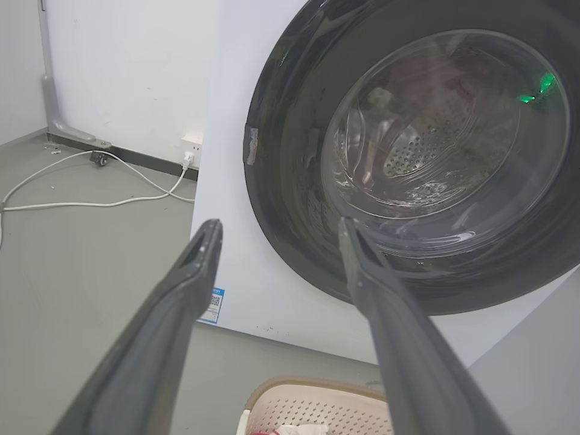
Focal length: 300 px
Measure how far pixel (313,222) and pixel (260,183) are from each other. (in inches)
I get 4 inches.
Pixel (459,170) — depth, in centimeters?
I'd estimate 44 centimeters.
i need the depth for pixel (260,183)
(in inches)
Approximately 15 inches.
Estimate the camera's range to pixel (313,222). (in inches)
Around 17 inches.
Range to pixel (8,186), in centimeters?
About 84 centimeters.
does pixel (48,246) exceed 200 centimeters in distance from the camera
No.
